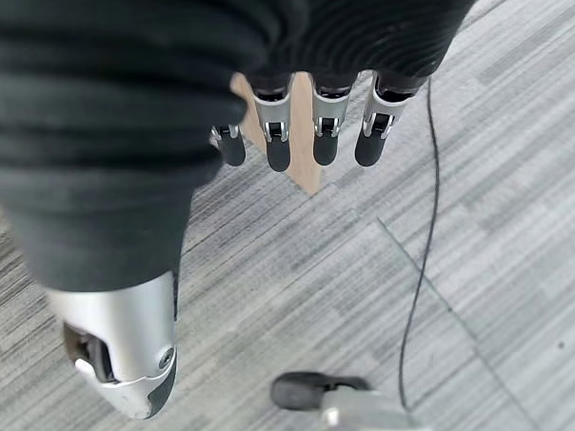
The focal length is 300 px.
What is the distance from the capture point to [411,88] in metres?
0.113

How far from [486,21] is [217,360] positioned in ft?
2.790

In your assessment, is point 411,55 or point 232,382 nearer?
point 411,55

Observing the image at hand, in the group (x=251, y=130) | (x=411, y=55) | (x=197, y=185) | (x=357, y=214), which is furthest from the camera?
(x=357, y=214)

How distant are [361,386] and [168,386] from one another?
1.765ft

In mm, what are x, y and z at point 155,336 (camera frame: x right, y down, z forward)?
(-35, 32, 75)

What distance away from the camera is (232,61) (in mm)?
65

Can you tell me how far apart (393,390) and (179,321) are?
410mm

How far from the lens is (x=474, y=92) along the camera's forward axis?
2.047 feet

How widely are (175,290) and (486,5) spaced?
844 mm

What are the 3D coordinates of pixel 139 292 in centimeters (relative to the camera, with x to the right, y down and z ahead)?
(-3.4, 1.7, 6.5)

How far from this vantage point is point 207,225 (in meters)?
0.567

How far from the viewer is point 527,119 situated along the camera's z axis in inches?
24.50

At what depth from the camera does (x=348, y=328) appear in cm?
55.3

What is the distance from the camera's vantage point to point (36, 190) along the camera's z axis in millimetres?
49

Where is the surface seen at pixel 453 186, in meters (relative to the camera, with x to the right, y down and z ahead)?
(0.314, -0.054, 0.599)

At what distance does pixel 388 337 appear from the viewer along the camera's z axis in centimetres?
55.4

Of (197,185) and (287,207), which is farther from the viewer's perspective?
(287,207)

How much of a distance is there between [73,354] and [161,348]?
0.070 feet

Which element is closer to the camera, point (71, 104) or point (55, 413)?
point (71, 104)

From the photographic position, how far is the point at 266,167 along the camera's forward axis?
1.929 feet

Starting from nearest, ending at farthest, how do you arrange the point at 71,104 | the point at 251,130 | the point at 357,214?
the point at 71,104 → the point at 251,130 → the point at 357,214

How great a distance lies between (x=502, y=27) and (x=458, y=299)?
55.1 centimetres
